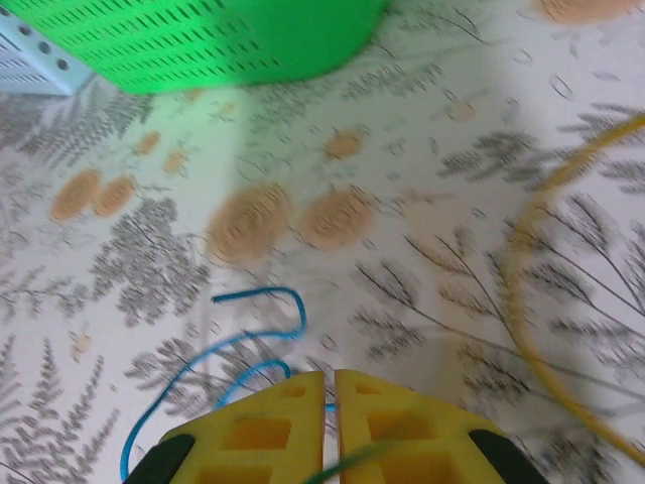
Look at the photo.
### Does the white basket at <34, 66> appear somewhere other than left of the photo's centre? Format: JSON
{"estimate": "no"}

### Suppose the white basket at <34, 66> gets bumped rightward in the photo. Does that move it toward the centre? Format: JSON
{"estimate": "yes"}

